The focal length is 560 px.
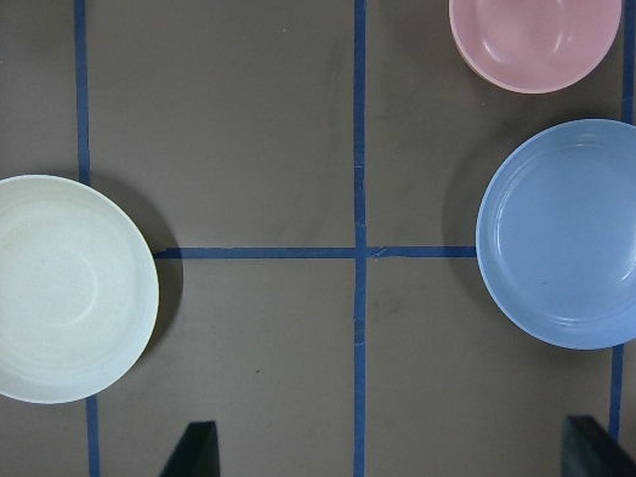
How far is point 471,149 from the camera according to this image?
1.636 feet

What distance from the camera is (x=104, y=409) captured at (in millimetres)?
535

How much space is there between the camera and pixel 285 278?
0.516m

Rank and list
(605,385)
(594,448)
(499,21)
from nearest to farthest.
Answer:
(594,448) → (499,21) → (605,385)

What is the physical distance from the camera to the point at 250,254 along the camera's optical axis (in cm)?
51.5

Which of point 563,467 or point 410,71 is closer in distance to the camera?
point 563,467

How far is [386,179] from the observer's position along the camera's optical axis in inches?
19.84

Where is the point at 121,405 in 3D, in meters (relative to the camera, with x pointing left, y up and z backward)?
(0.181, -0.155, -0.534)

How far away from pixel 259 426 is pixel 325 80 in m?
0.322

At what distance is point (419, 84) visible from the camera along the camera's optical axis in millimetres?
495

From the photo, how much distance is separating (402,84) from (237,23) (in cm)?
15.4

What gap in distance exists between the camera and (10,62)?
1.661ft

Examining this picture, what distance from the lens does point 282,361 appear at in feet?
1.718

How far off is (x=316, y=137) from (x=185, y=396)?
266 mm

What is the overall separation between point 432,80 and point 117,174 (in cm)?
29.3

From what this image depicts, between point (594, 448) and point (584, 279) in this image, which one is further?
point (584, 279)

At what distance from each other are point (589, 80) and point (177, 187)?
379 millimetres

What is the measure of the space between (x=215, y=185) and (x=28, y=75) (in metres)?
0.189

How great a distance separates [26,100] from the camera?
20.05 inches

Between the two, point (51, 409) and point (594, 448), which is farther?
point (51, 409)

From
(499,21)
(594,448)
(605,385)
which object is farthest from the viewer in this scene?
(605,385)

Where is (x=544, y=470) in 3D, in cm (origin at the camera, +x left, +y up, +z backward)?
(-21.3, -21.8, -52.5)

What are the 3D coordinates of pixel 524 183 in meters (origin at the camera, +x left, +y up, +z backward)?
(-0.184, 0.049, -0.493)
